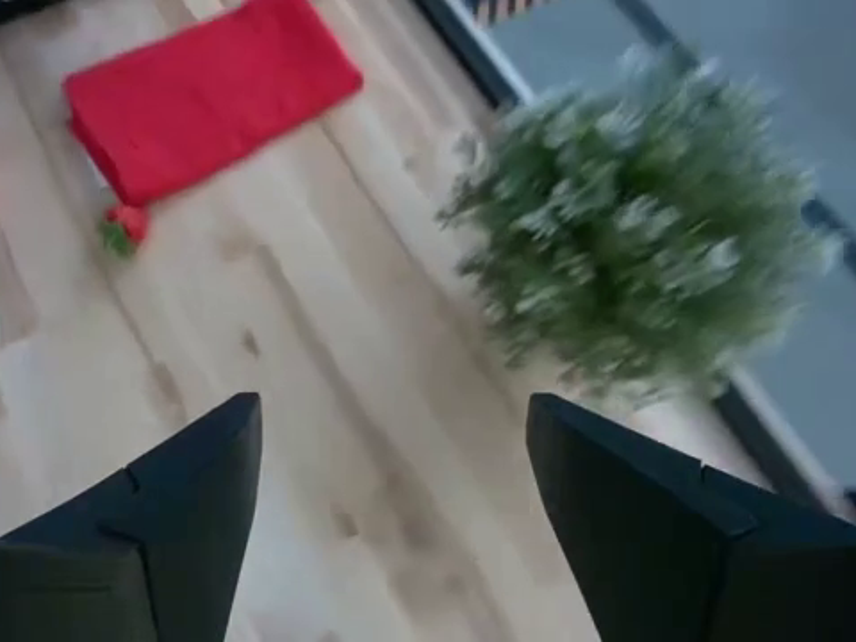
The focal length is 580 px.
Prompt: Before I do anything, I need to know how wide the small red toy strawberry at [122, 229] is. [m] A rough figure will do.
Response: Looks like 0.03 metres.

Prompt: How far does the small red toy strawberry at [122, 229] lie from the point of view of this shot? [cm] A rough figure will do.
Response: 43 centimetres or so.

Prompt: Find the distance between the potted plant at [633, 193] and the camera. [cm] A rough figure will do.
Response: 26 centimetres or so.

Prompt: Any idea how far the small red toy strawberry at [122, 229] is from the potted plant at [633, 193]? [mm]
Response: Roughly 341 millimetres in a straight line.

